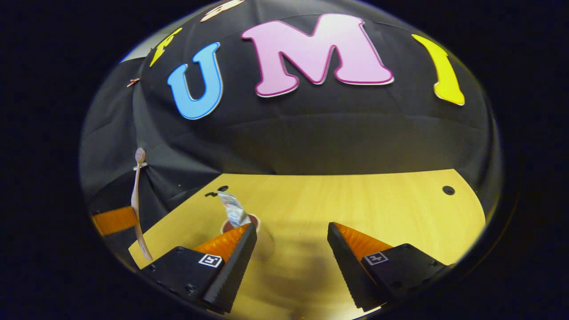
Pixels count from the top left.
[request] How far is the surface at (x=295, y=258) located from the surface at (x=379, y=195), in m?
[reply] 0.280 m
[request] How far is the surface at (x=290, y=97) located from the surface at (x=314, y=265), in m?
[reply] 0.428 m
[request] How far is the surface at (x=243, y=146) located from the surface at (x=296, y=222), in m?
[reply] 0.346 m
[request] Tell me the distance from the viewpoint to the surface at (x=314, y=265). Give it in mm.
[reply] 196 mm
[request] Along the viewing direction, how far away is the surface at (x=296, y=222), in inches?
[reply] 12.5 in
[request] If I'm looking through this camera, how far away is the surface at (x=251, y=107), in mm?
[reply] 378 mm
